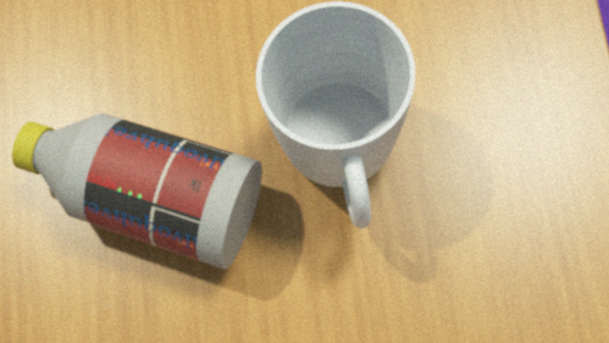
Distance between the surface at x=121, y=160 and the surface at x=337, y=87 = 14.8 centimetres
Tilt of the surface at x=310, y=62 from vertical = 4 deg
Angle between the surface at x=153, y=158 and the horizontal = 17 deg
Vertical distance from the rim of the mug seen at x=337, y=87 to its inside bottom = 9.3 centimetres
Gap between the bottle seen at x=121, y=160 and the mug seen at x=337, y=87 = 1.5 centimetres
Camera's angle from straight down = 16 deg
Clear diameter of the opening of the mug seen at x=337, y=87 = 7.6 centimetres
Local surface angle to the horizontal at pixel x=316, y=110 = 0 deg
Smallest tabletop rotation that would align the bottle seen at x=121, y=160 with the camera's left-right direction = 19 deg
